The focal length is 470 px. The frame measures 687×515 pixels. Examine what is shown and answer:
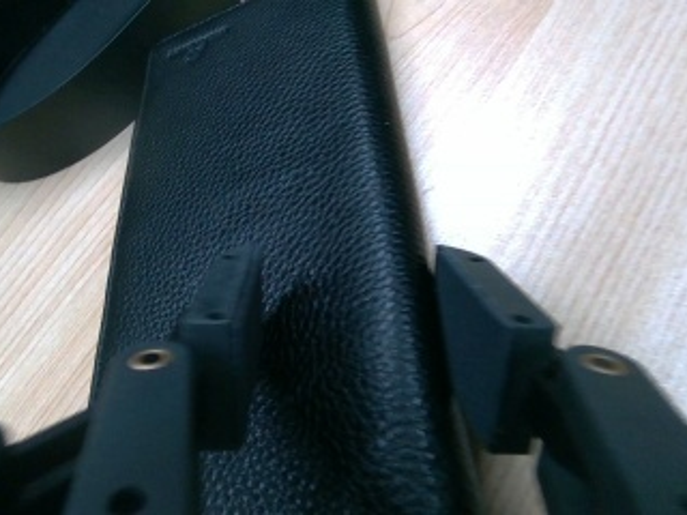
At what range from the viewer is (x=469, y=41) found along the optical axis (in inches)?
6.11

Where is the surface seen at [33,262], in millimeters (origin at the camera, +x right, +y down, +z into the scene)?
(-125, 2, 177)

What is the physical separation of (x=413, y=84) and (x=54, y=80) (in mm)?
212

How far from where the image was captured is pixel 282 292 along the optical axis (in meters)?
0.101

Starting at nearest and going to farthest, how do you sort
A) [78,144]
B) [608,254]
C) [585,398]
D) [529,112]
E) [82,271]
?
[585,398] → [608,254] → [529,112] → [82,271] → [78,144]

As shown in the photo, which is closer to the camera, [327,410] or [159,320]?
[327,410]

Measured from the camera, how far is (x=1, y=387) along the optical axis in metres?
0.150

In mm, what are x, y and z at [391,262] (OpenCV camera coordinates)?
(9, 1, 95)

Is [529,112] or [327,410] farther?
[529,112]

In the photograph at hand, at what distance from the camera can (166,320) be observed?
111 millimetres

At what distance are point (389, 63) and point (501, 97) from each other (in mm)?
39

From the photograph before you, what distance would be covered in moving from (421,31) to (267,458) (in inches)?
5.78

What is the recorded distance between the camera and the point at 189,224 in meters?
0.129

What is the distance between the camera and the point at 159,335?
0.109 metres

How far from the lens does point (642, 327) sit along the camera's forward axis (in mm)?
101

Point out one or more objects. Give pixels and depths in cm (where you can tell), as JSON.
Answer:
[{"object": "table", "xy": [602, 129], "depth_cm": 12.5}, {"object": "black leather wallet", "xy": [278, 215], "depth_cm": 11.5}, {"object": "black oval tray", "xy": [9, 119]}]

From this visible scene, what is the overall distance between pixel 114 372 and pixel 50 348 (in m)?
0.114

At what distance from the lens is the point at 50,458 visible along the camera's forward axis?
0.192 ft
